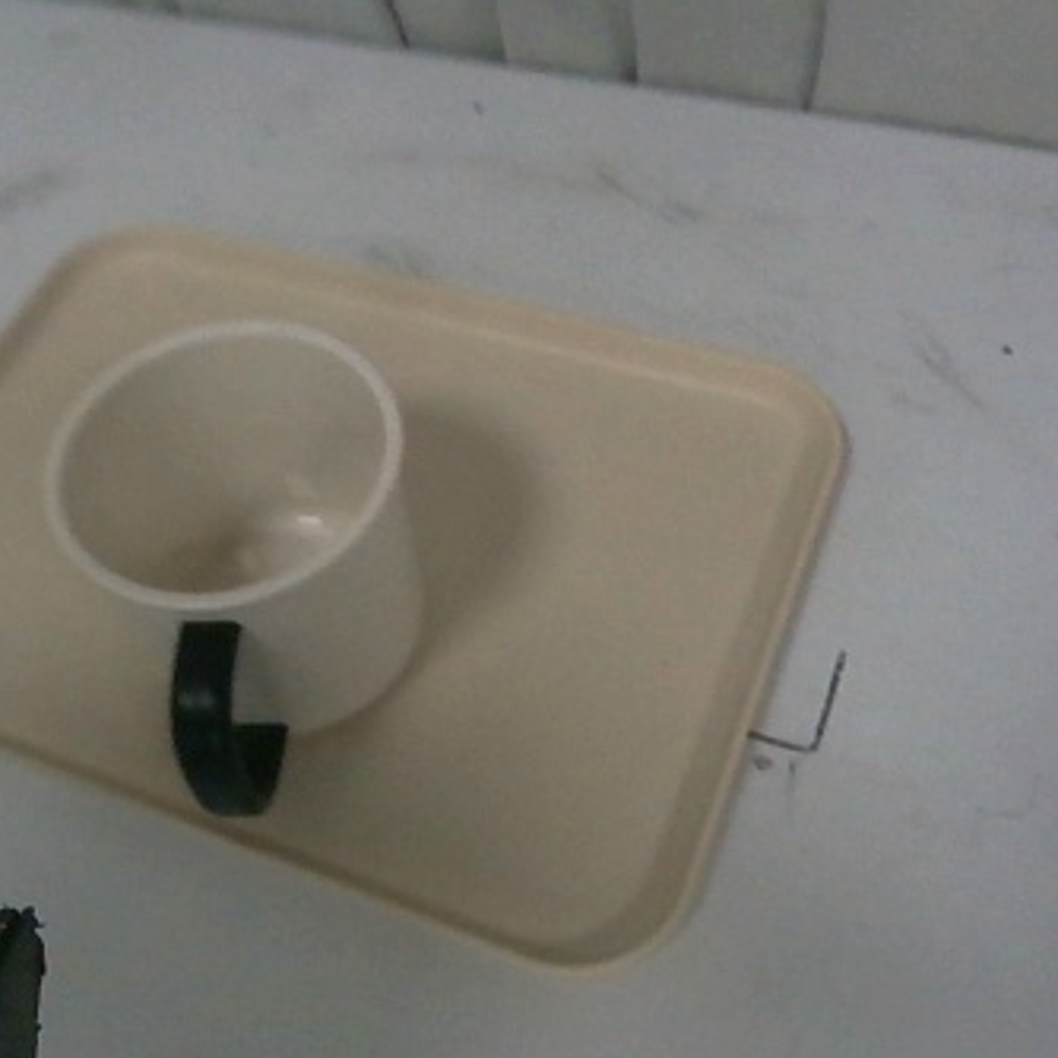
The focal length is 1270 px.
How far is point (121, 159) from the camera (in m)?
0.556
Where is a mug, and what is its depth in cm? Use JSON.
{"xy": [220, 489], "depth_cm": 41.1}
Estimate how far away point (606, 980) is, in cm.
33.8
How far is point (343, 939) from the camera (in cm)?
35.2
